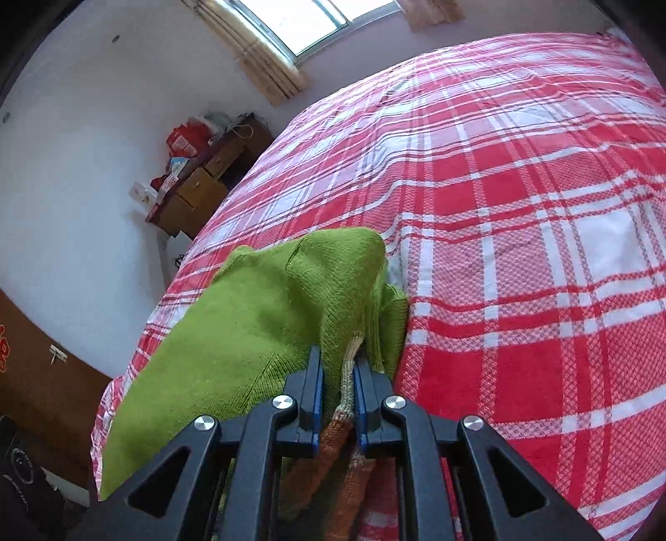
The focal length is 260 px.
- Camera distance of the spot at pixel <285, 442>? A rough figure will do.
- roughly 6 cm
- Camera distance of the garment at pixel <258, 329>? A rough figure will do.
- roughly 13 cm
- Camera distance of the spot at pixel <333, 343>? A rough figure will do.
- roughly 11 cm
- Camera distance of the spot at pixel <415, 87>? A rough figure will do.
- roughly 33 cm
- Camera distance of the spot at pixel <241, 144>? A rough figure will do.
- roughly 163 cm
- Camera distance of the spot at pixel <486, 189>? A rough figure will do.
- roughly 13 cm
